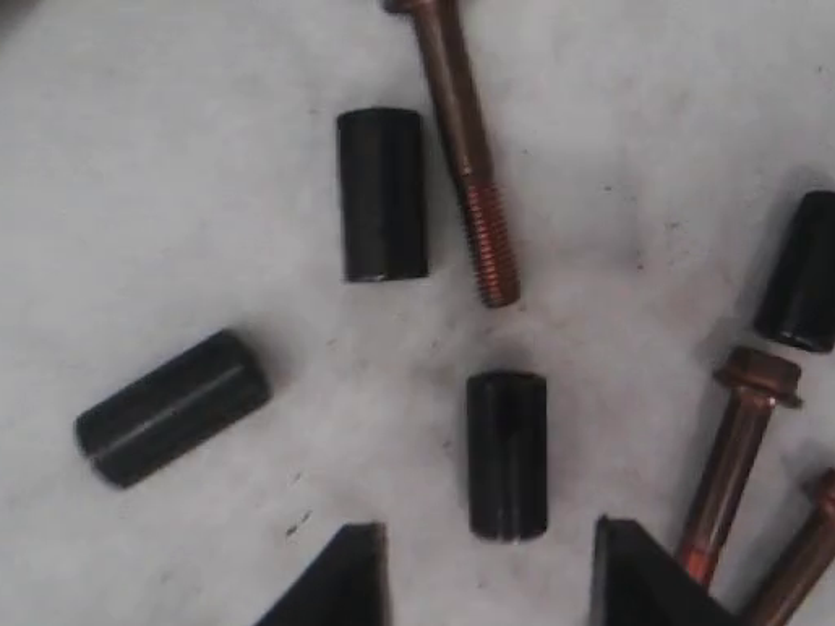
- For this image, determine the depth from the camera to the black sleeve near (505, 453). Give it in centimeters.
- 17.1 centimeters
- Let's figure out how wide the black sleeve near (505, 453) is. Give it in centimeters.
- 1.7 centimeters
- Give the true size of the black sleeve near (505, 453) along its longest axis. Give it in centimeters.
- 3.7 centimeters
